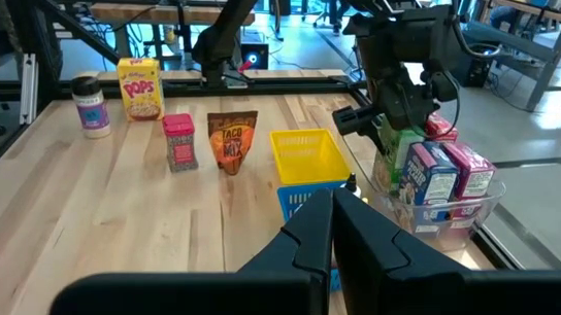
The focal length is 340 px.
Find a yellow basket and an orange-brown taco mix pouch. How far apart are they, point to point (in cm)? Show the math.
Yellow basket: pixel (309, 159), depth: about 63.1 cm
Orange-brown taco mix pouch: pixel (231, 126), depth: about 54.6 cm
Offset across the image: about 13.9 cm
Depth offset = 63.1 - 54.6 = 8.5 cm
Straight-line distance = sqrt(offset across the image^2 + depth offset^2) = sqrt(13.9^2 + 8.5^2) = 16.3 cm
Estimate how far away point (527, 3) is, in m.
2.85
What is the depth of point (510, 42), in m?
2.98
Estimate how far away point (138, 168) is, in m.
0.58
